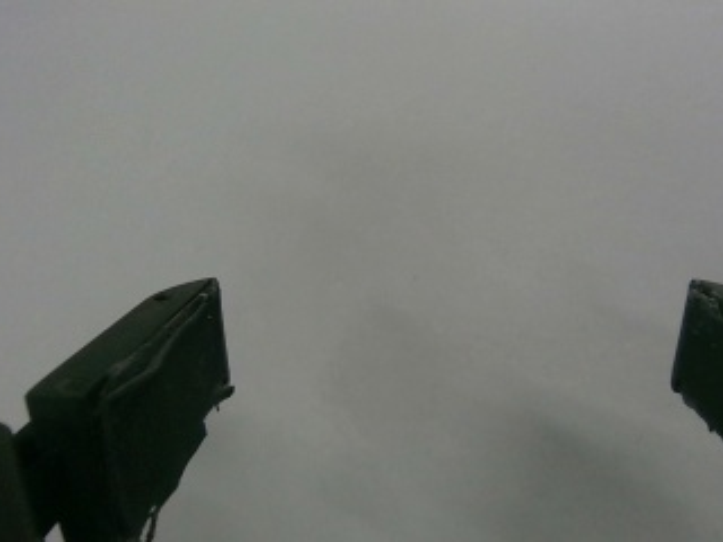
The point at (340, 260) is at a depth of 145 millimetres.
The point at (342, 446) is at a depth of 120 millimetres.
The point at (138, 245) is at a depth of 152 millimetres.
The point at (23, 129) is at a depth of 181 millimetres.
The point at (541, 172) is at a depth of 156 millimetres.
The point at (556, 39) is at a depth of 188 millimetres.
